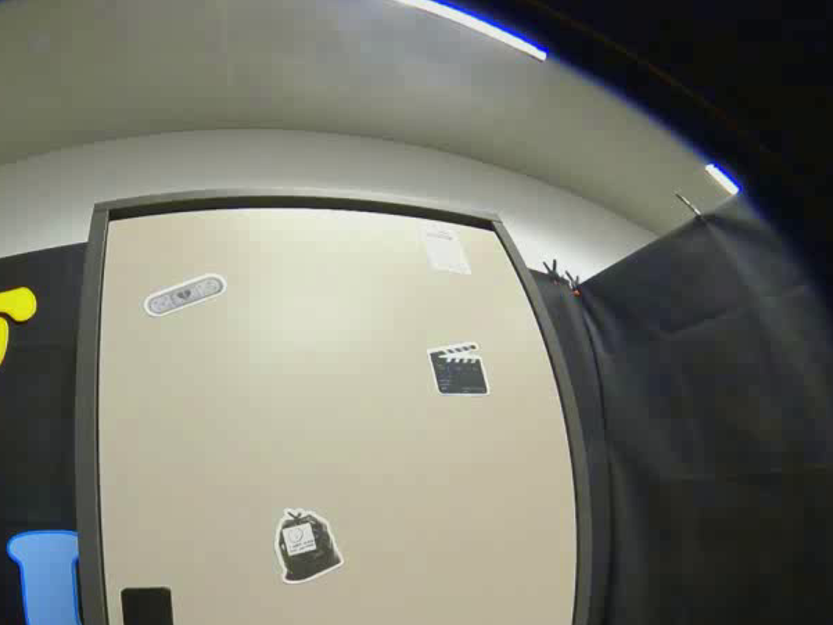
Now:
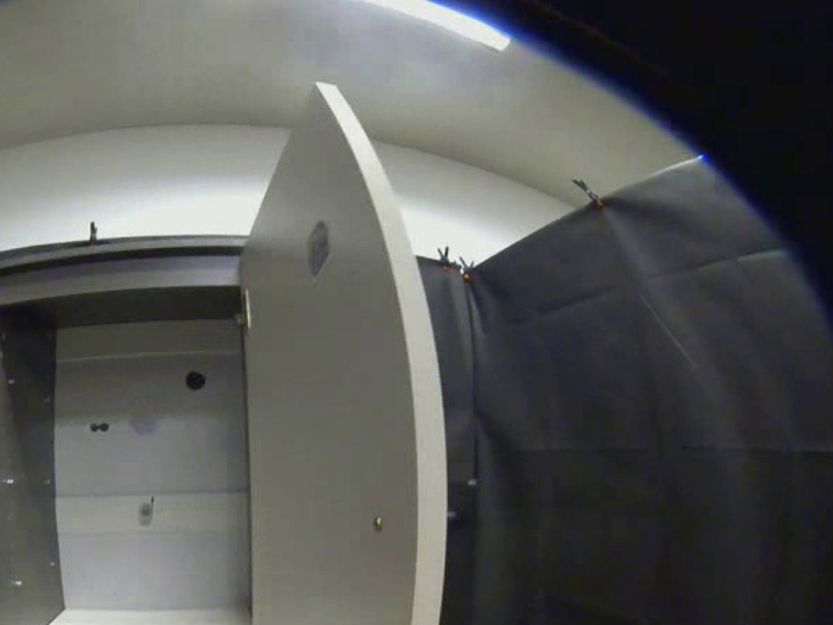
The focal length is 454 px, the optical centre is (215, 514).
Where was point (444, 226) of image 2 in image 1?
[540, 238]
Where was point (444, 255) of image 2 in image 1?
[551, 269]
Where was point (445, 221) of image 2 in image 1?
[540, 232]
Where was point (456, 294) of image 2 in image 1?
[572, 311]
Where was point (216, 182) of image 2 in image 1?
[307, 180]
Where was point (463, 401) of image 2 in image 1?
[595, 427]
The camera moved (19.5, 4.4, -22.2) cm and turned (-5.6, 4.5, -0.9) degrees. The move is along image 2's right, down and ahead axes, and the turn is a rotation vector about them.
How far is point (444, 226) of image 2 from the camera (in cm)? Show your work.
Same point in image 1: (540, 238)
Lens distortion: too large to triangulate
Depth ≈ 104.7 cm
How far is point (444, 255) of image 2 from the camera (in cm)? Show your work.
Same point in image 1: (551, 269)
Lens distortion: too large to triangulate
Depth ≈ 104.8 cm
